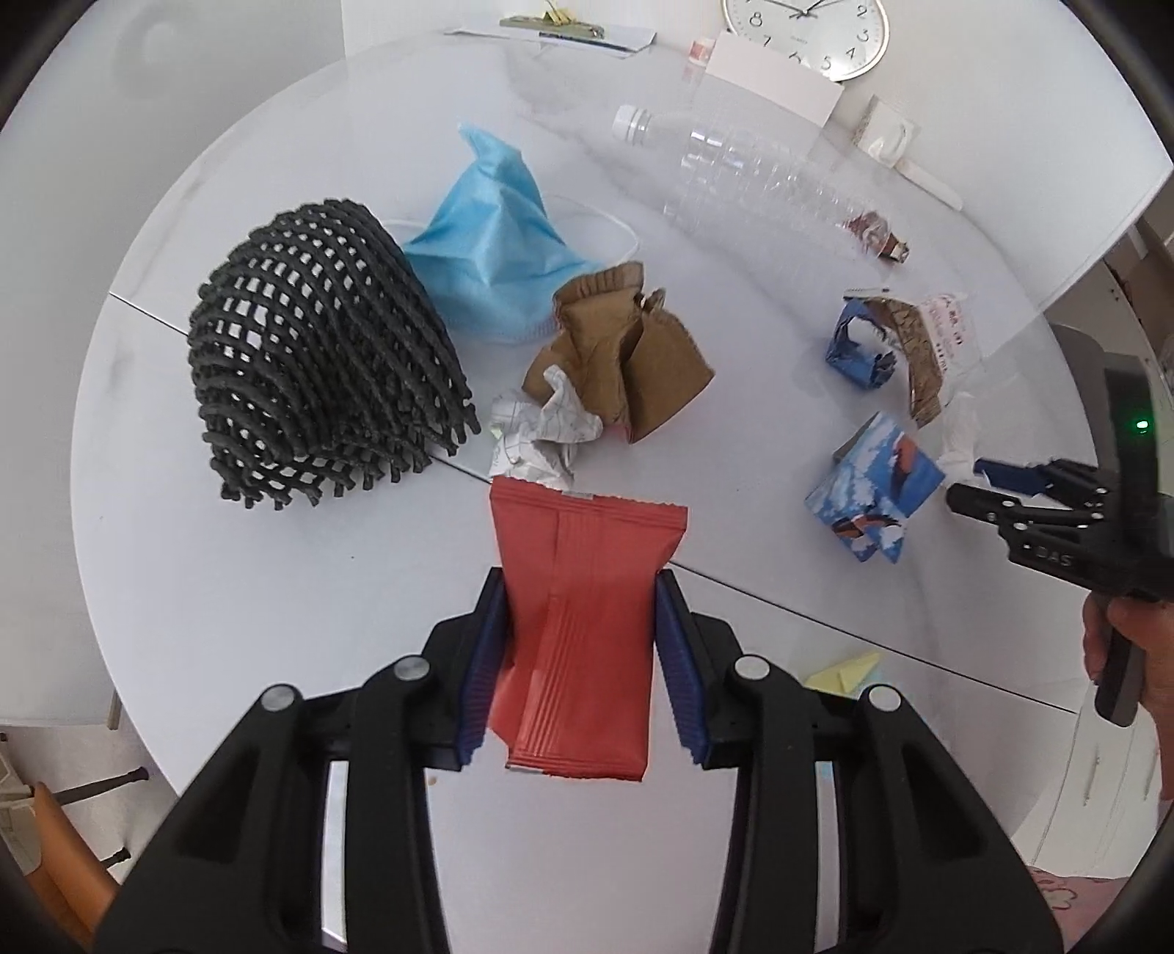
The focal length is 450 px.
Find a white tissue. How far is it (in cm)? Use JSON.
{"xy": [540, 442], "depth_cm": 16.7}
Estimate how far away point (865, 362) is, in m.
0.23
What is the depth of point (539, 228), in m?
0.20
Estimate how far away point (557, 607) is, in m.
0.11
